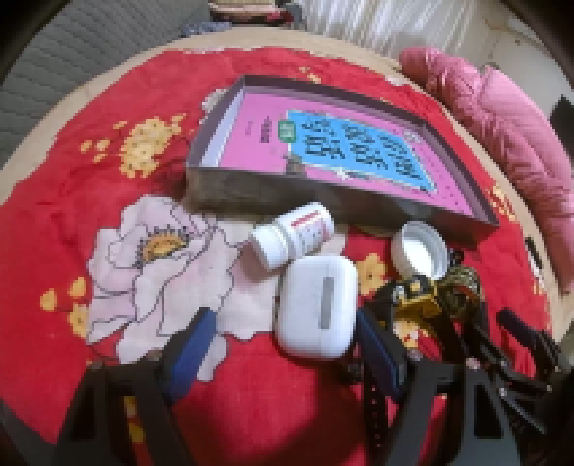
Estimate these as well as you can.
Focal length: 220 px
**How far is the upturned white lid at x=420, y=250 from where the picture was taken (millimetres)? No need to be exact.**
151 millimeters.

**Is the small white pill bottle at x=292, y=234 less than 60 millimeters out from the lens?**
No.

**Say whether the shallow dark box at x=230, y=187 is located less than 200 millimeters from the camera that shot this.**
Yes.

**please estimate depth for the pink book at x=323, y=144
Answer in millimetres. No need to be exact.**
211 millimeters.

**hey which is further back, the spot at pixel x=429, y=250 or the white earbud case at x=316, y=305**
The spot at pixel x=429, y=250.

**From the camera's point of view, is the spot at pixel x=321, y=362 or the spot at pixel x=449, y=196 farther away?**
The spot at pixel x=449, y=196.

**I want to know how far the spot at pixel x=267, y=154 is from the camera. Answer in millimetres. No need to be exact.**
185 millimeters.

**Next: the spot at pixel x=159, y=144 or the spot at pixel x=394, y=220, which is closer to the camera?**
The spot at pixel x=394, y=220.

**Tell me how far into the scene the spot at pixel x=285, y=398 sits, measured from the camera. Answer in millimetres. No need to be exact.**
91 millimeters.

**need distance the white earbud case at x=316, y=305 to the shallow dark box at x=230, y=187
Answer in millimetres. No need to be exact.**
87 millimeters.

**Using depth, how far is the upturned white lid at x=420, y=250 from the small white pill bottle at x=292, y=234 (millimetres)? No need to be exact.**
108 millimeters.

